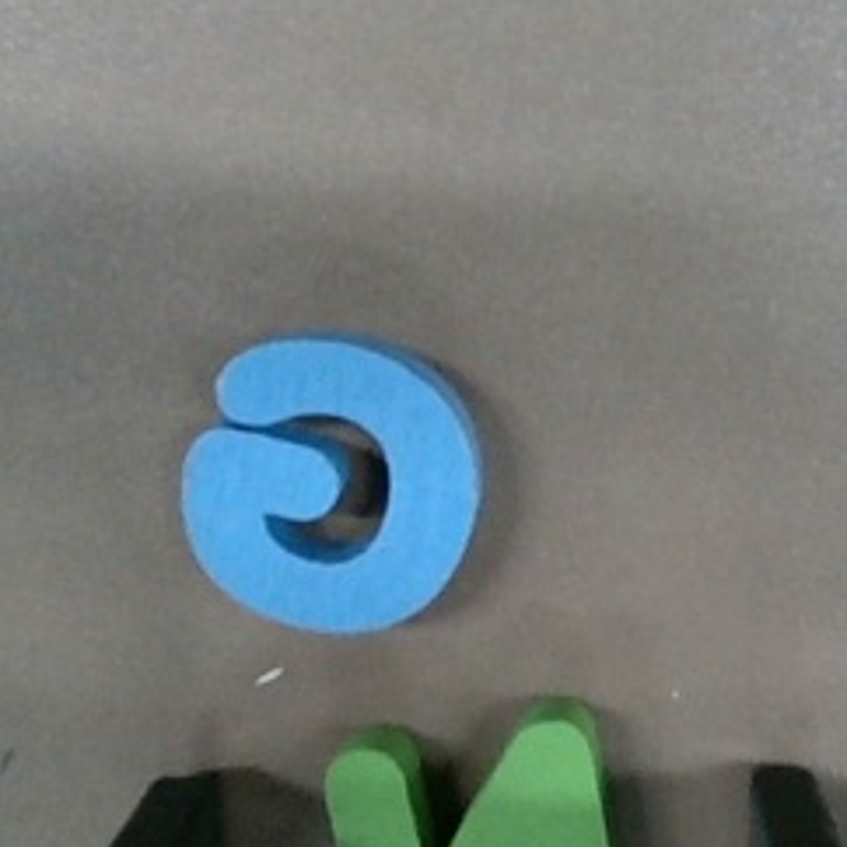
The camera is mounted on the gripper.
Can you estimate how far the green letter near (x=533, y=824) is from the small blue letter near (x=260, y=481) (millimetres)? About 47 mm.
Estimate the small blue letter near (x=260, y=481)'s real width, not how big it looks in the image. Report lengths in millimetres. About 31 mm.
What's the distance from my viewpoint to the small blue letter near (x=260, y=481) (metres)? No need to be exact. About 0.14 m.
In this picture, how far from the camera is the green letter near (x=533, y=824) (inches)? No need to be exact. About 6 in.
